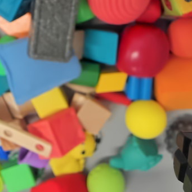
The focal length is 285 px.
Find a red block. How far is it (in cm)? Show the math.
Pixel: (58, 131)
Endpoints: (49, 116), (66, 153)
Span in pixels = sqrt((66 - 49)^2 + (153 - 116)^2) = 41 px
Real span: about 5.7 cm
Depth = focal length * real span / span in pixels = 285 * 5.7 / 41 = 39.6 cm
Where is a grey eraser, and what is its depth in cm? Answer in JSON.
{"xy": [55, 6], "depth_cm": 33.9}
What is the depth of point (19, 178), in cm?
46.7
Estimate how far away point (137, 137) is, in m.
0.453
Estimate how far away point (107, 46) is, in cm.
39.8
